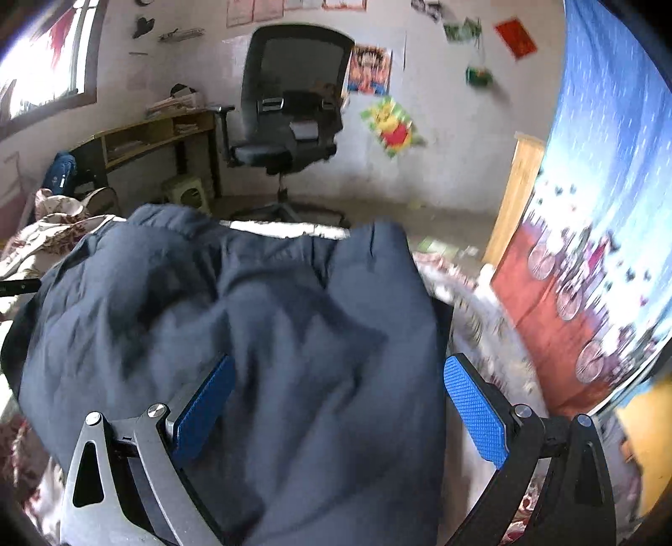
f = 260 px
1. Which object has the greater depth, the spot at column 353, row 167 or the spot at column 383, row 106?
the spot at column 353, row 167
